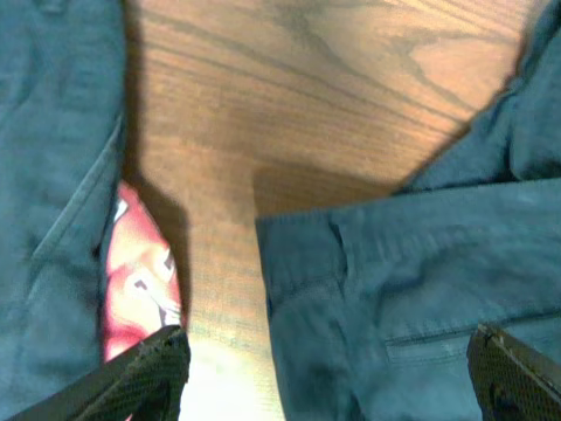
**Estimate the straight-line distance from the gripper tips to the garment @ 534,239.
1. 101.7 cm
2. 50.6 cm
3. 25.1 cm**
3.

